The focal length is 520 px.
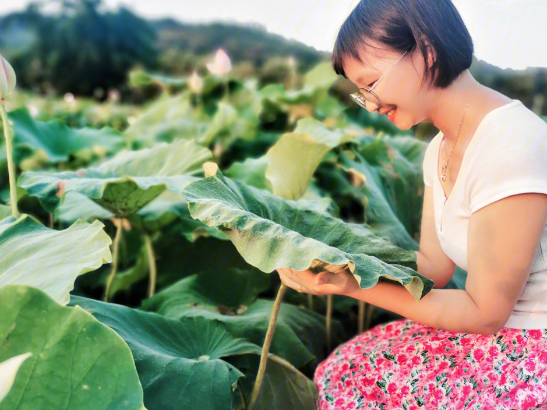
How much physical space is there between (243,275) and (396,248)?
575mm

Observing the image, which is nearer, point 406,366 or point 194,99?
point 406,366

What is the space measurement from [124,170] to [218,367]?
2.13 feet

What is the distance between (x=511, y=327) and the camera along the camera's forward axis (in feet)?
2.65

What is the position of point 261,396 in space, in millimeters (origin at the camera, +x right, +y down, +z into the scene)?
(-24, 391, 1043)

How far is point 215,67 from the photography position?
199cm

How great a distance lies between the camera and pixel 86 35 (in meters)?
13.8

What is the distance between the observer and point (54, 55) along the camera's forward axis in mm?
12816

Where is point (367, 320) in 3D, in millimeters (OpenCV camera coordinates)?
(266, 327, 1460)

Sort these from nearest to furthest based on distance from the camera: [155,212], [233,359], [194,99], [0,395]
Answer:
[0,395] < [233,359] < [155,212] < [194,99]

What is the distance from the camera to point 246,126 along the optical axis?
2170mm

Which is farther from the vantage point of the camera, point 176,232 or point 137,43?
point 137,43

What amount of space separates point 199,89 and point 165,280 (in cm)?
117

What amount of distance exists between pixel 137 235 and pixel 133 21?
46.9 feet

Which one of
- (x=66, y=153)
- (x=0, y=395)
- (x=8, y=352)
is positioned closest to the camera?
(x=0, y=395)

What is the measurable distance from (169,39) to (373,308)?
13.7m

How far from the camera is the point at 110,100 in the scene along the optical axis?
3.94 m

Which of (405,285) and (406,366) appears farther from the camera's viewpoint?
(406,366)

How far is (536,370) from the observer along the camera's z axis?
765 mm

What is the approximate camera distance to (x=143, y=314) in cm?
101

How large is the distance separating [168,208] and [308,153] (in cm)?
41

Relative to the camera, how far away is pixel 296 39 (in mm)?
1236

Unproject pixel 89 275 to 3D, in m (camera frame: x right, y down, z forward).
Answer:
(-0.58, 0.22, 1.63)
